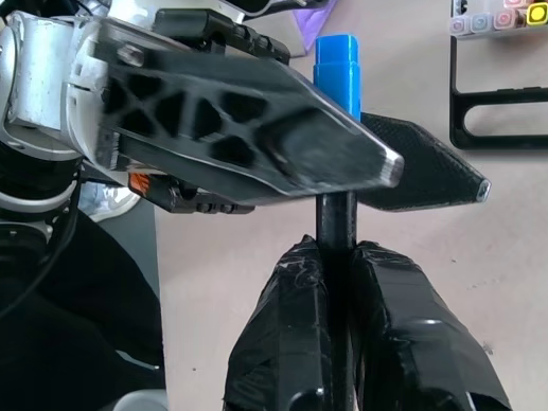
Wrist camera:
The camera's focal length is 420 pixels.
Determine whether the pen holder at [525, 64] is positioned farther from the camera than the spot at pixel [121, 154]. yes
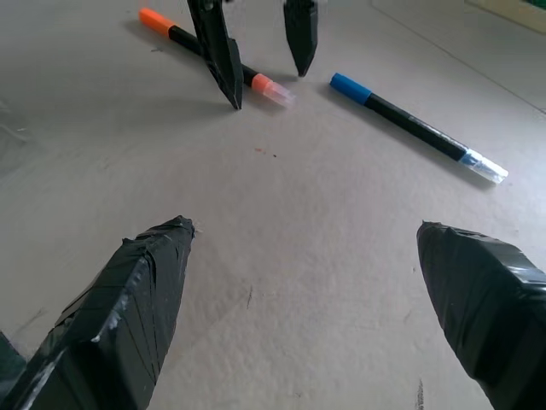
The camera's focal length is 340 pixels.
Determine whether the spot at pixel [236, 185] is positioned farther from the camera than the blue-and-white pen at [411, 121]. no
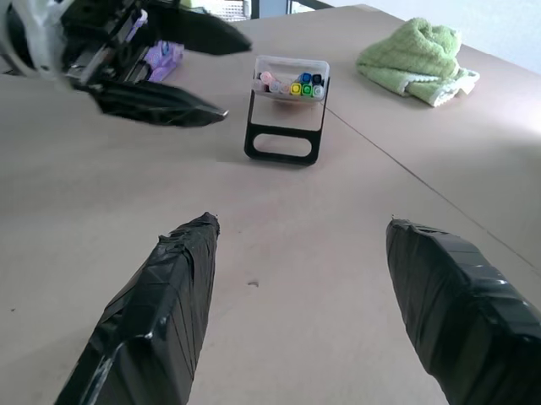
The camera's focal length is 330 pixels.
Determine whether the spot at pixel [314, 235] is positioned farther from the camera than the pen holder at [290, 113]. no
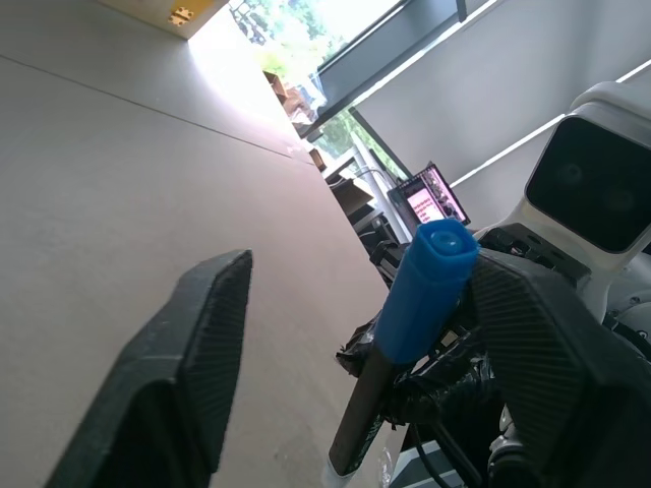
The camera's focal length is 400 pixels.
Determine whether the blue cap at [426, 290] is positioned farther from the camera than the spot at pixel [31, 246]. no
